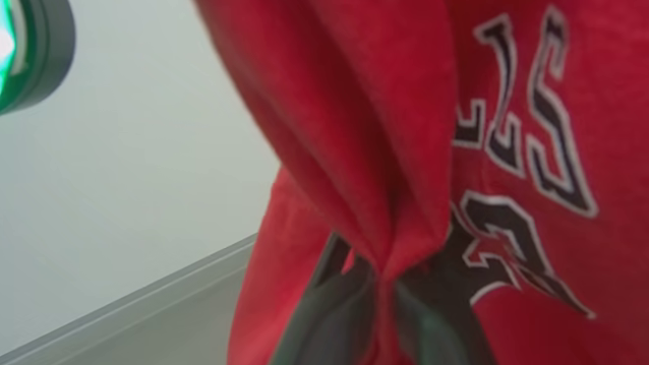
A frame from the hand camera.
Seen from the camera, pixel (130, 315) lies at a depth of 30.6 in.
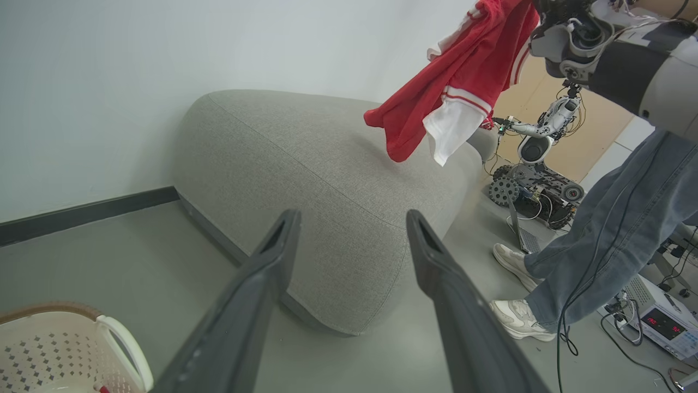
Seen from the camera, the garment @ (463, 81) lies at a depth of 14.5 in.
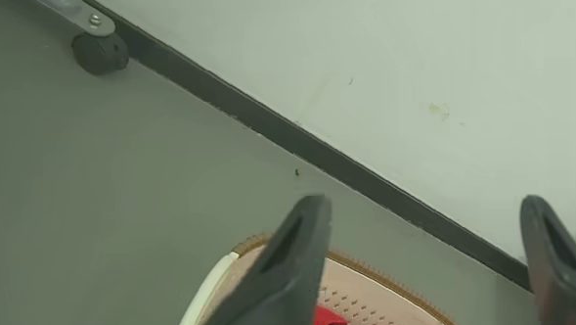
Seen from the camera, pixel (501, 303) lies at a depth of 28.8 in.
